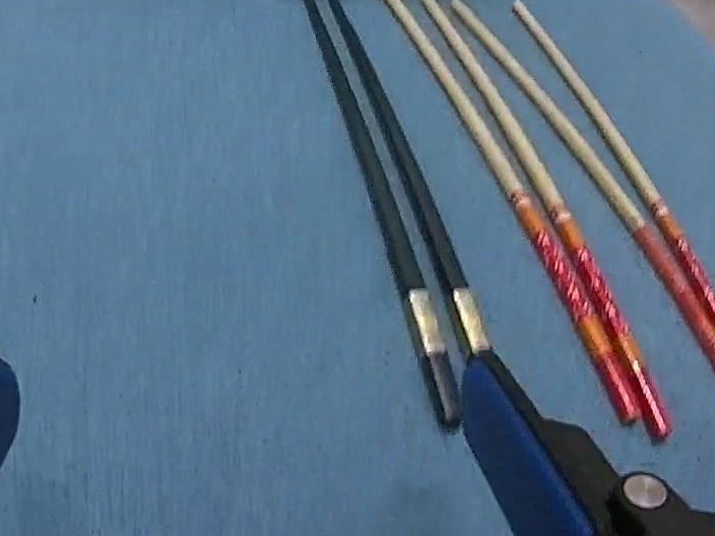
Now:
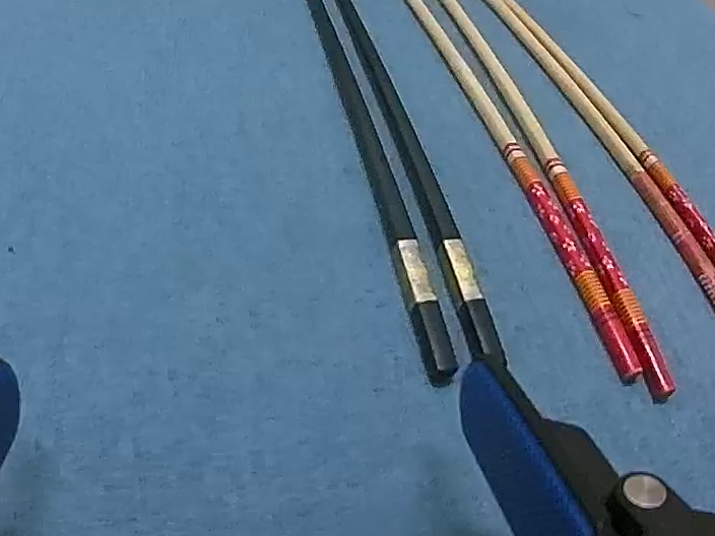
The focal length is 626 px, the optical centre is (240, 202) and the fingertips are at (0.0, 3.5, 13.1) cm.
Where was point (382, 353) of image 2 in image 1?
[390, 400]
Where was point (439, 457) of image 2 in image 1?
[445, 498]
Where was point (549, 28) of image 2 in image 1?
[555, 73]
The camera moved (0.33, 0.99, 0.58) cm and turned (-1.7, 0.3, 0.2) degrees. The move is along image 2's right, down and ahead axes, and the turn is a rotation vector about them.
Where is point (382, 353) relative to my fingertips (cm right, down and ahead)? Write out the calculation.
Match in image 1: (390, 400)
Lens distortion: too large to triangulate
Depth by eye ≈ 15.2 cm
Right of the camera ≈ 3.6 cm
Down from the camera ≈ 3.8 cm
Offset = (right, down, depth) − fingertips = (3.6, 3.8, 15.2) − (0.0, 3.5, 13.1) = (3.6, 0.3, 2.1) cm
If I closed now, would that point be between the fingertips? no
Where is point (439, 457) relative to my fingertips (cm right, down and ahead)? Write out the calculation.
Match in image 1: (445, 498)
Lens distortion: too large to triangulate
Depth by eye ≈ 13.3 cm
Right of the camera ≈ 4.7 cm
Down from the camera ≈ 6.0 cm
Offset = (right, down, depth) − fingertips = (4.7, 6.0, 13.3) − (0.0, 3.5, 13.1) = (4.7, 2.5, 0.2) cm
If I closed now, would that point be between the fingertips? no
